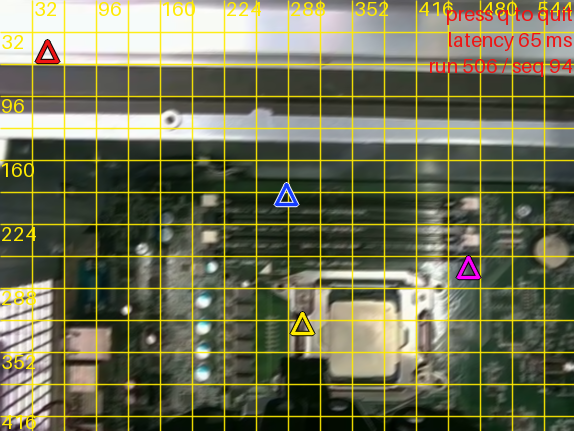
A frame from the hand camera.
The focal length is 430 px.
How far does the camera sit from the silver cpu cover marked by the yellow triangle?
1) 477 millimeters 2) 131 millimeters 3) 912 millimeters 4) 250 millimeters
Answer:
4
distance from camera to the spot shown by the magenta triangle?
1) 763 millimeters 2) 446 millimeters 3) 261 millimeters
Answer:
3
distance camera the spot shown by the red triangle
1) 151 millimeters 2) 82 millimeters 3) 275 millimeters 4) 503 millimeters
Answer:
3
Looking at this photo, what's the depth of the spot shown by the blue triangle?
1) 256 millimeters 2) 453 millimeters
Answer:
1
